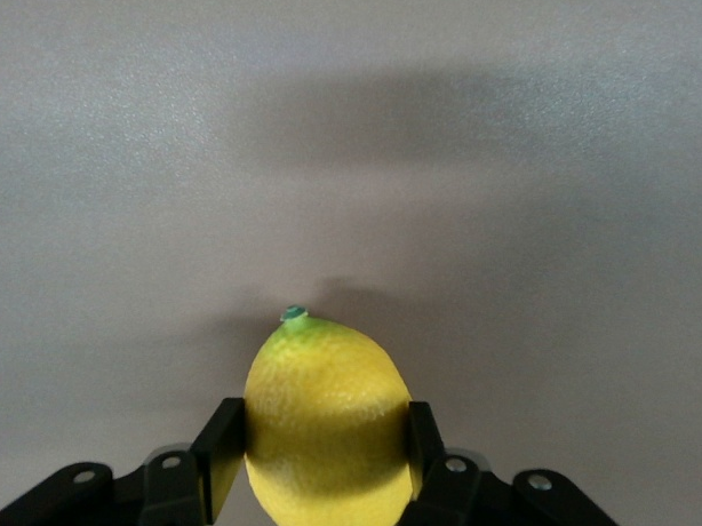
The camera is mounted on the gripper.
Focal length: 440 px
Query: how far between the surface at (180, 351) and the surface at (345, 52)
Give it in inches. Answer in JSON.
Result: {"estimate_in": 5.3}
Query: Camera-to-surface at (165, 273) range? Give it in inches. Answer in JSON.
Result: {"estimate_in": 6.8}
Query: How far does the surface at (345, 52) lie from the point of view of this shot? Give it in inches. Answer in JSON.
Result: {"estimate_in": 6.1}
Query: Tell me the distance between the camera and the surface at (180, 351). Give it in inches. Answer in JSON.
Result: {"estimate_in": 7.2}
